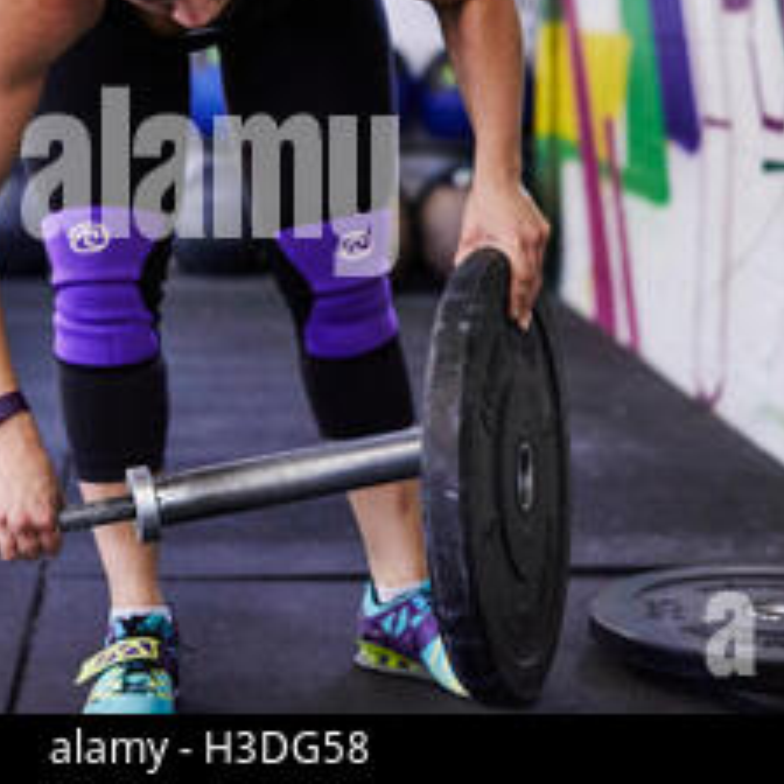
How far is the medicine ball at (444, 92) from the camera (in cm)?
461.1
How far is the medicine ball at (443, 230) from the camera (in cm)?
440.2
